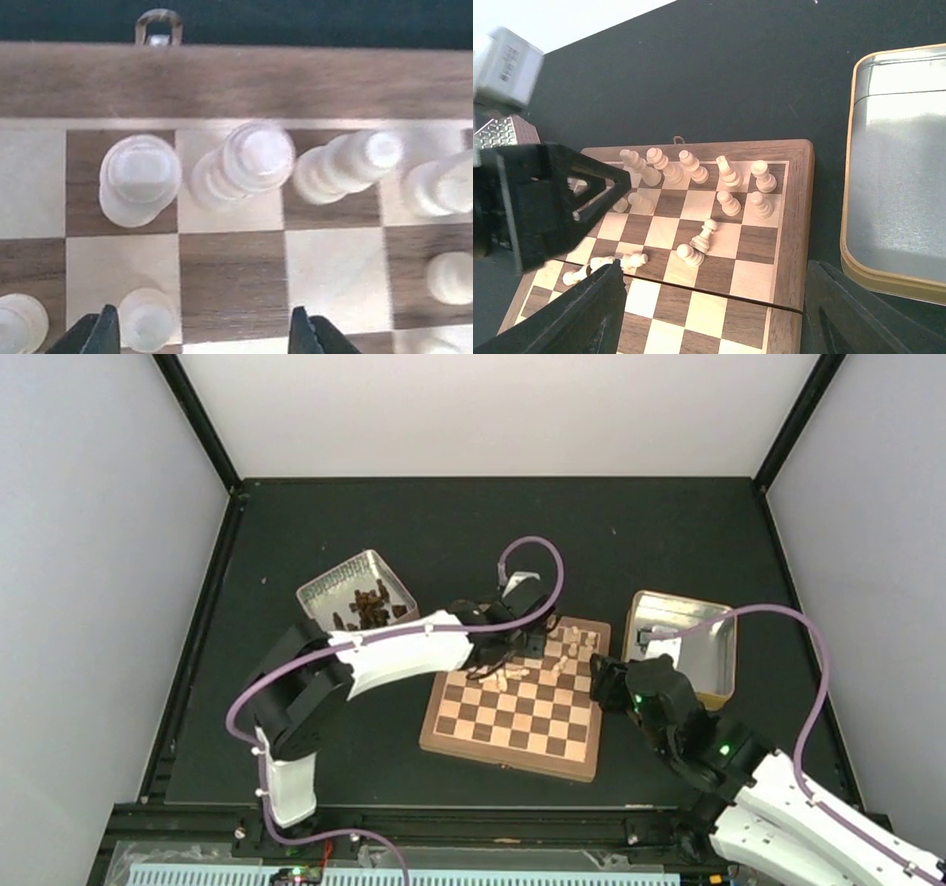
> Do you know how far the fingertips are from the pawn at pixel (148, 320)? Round it. Tell me briefly.
Distance is 0.03 meters.
